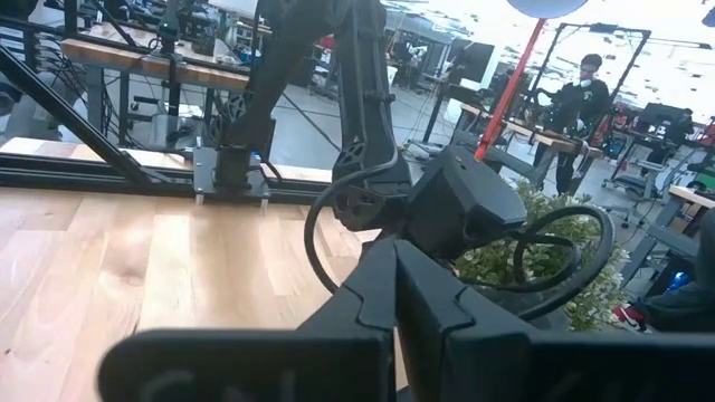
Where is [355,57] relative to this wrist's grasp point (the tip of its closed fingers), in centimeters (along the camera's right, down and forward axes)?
(-1.1, -15.7, 24.4)

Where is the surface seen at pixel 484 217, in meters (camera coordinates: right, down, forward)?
(0.088, 0.013, 0.249)

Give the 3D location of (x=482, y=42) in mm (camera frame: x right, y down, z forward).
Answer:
(1307, -1615, 3735)

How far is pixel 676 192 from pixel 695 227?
245 millimetres

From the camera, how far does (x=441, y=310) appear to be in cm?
6.4

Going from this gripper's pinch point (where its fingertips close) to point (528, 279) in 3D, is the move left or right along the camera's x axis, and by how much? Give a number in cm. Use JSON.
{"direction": "right", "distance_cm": 14.7}

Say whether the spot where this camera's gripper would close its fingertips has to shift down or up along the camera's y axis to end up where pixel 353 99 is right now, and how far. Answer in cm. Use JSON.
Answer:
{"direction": "up", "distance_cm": 11.4}

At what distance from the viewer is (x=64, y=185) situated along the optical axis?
51.2cm

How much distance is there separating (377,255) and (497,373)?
0.050 m

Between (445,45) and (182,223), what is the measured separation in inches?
168.41

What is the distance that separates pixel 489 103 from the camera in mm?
3659

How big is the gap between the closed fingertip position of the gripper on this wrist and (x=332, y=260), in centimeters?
44.0

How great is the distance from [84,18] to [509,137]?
11.122 feet

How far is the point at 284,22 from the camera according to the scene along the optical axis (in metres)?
0.444

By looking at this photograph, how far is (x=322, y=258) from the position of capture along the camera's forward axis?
0.536m

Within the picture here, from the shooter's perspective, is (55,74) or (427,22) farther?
(427,22)

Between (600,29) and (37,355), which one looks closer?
(37,355)

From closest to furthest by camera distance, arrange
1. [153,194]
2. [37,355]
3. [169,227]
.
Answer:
[37,355], [169,227], [153,194]

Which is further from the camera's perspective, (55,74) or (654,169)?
(654,169)

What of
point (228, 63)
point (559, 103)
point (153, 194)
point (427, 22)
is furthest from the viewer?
point (427, 22)

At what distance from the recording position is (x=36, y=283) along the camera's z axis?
360 mm

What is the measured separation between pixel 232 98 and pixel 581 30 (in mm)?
3738

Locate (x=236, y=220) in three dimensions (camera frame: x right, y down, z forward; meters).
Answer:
(-0.188, 0.034, 0.568)

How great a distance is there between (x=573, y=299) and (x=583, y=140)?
3.272 metres

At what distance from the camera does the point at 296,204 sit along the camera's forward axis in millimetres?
671

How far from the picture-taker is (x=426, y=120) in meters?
4.365

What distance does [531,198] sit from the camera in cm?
38.2
